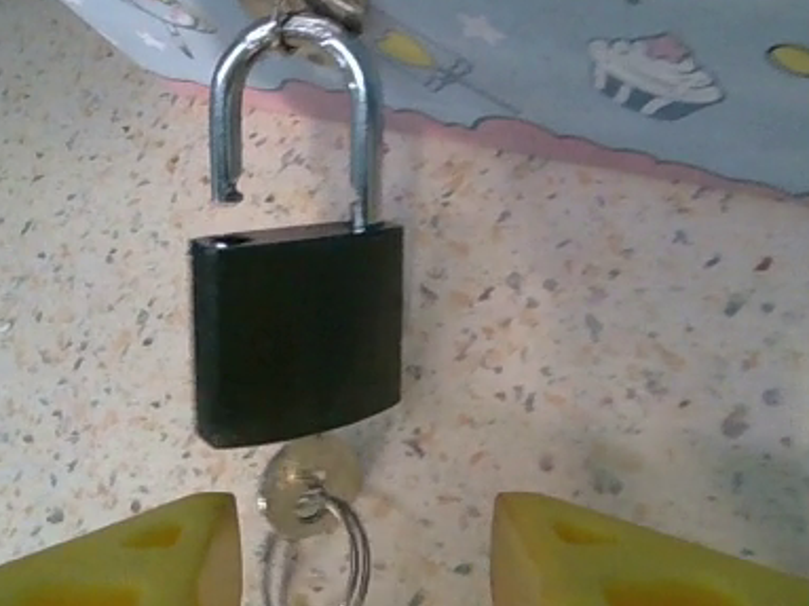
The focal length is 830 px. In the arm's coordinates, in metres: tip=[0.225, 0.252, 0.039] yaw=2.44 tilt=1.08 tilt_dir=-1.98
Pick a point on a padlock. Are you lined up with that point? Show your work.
Padlock: at (296, 305)
Spot straight below the gripper: (472, 574)
Error right in the image: about -0.009 m
Error up in the image: about 0.031 m
Image right, in the arm's axes = (cos(yaw), sin(yaw)) = (cos(2.44), sin(2.44)) = (-0.764, 0.645)
Image up, in the arm's axes = (-sin(yaw), cos(yaw)) = (-0.645, -0.764)
Move = error right * image right + error up * image up = -0.009 * (-0.764, 0.645) + 0.031 * (-0.645, -0.764) = (-0.013, -0.029) m
Goal = tip + move = (0.225, 0.252) + (-0.013, -0.029) = (0.212, 0.223) m
Length of the move = sqrt((-0.013)^2 + (-0.029)^2) = 0.032 m
Lined up (within 0.02 m)? 0.032 >= 0.02, so no
